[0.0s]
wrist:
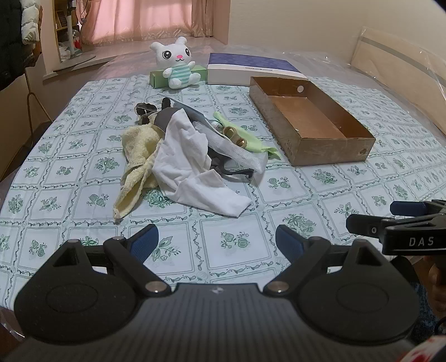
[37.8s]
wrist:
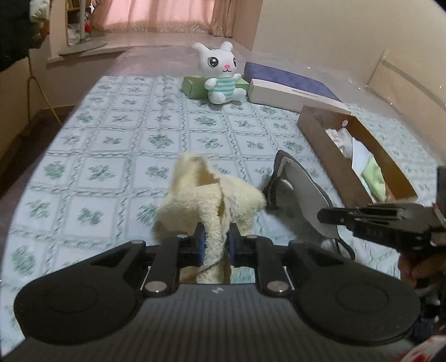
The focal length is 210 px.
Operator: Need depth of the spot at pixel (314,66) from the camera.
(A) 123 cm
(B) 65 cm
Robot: A
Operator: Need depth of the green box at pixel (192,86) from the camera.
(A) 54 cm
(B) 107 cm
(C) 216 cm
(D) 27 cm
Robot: A
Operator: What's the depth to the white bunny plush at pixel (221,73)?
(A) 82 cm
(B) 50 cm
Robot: B
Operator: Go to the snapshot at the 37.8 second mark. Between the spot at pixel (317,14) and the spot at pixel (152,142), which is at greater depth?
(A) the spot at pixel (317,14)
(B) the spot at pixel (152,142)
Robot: A
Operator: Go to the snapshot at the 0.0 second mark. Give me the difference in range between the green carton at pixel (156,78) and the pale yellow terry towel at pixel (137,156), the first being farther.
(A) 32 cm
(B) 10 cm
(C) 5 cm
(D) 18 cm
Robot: A
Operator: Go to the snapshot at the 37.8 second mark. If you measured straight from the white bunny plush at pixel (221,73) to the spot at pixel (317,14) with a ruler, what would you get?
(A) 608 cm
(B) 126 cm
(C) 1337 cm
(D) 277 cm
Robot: B
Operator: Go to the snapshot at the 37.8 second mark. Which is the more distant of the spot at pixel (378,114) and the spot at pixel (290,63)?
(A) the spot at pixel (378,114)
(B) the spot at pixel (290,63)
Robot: B
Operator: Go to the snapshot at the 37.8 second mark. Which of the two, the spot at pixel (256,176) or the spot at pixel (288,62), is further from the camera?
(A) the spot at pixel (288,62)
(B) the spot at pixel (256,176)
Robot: A
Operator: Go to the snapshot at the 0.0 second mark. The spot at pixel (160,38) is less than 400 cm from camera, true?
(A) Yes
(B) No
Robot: A
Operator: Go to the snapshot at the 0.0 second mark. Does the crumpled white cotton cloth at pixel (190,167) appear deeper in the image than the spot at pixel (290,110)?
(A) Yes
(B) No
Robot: B
